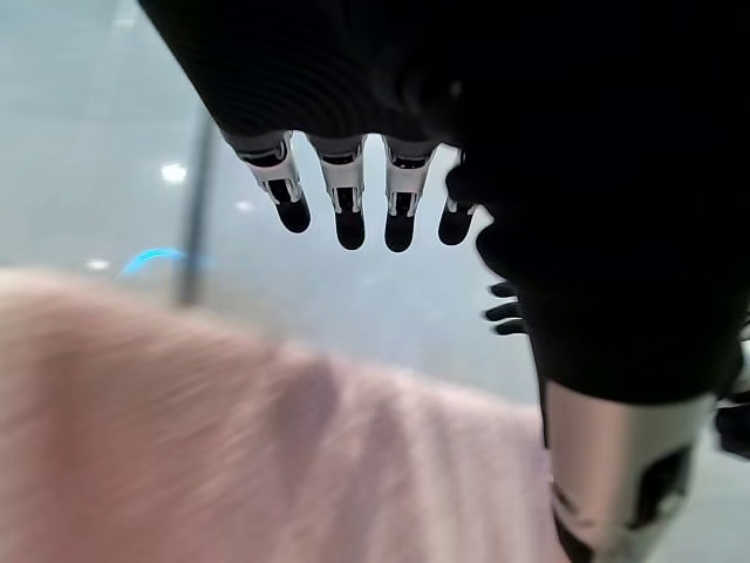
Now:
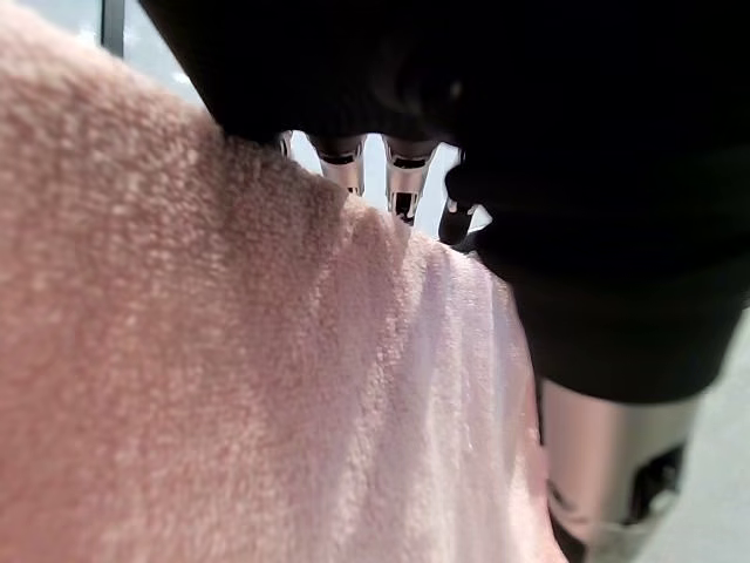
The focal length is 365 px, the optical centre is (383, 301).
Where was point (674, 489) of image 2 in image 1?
on the gripper
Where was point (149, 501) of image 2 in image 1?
out of view
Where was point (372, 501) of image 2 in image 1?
out of view
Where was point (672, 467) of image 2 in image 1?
on the gripper
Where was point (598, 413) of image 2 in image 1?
on the gripper
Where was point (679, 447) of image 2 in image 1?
on the gripper
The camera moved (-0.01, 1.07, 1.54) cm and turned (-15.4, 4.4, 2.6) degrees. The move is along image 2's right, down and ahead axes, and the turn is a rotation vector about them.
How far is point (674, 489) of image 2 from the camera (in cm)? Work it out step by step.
Same point in image 1: it moves with the camera, so can't triangulate
Depth by eye ≈ 7.8 cm
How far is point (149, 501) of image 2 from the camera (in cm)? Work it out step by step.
Same point in image 1: out of view, so can't triangulate
Depth by eye ≈ 7.4 cm
